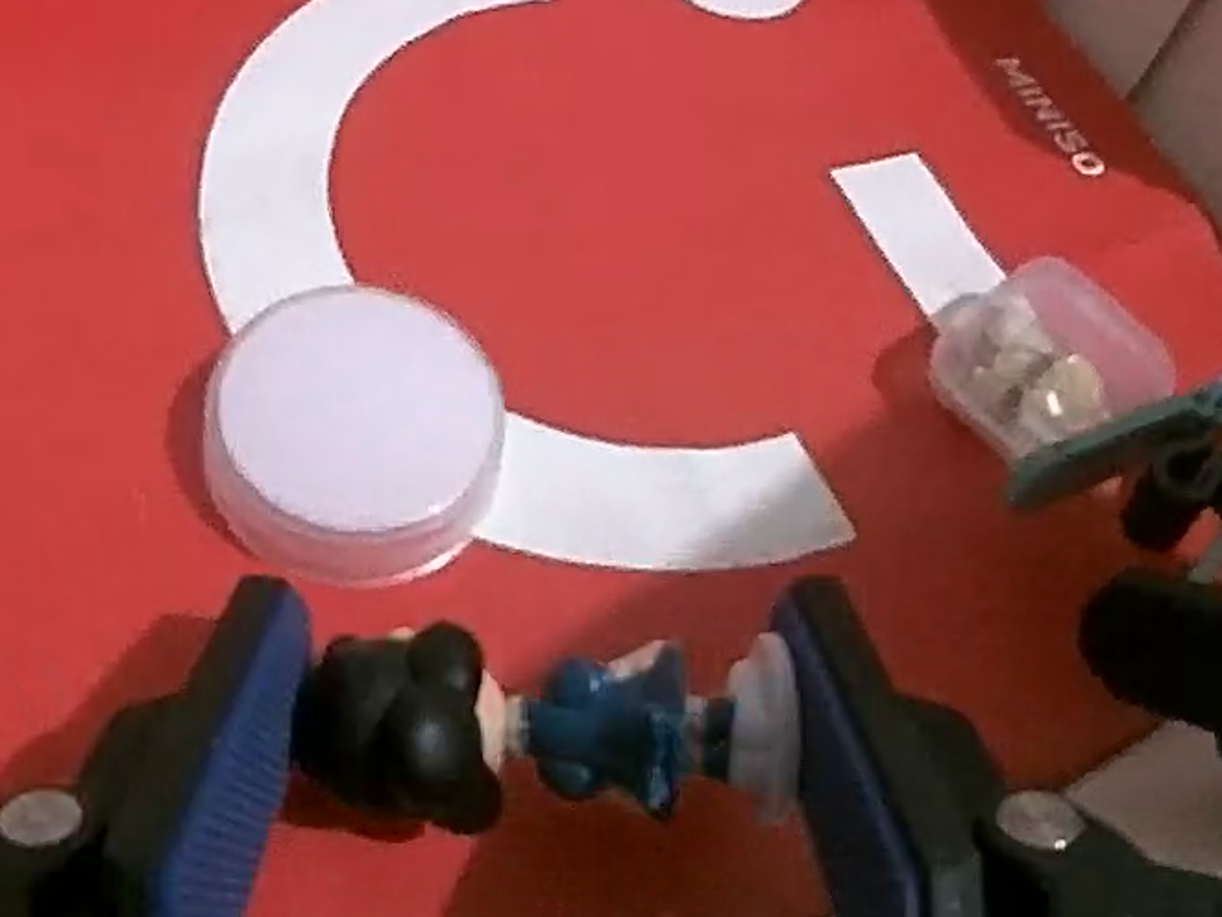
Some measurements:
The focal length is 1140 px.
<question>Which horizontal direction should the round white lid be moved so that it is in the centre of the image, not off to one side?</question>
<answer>Right.</answer>
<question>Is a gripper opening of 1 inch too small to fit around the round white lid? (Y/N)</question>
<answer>Y.</answer>
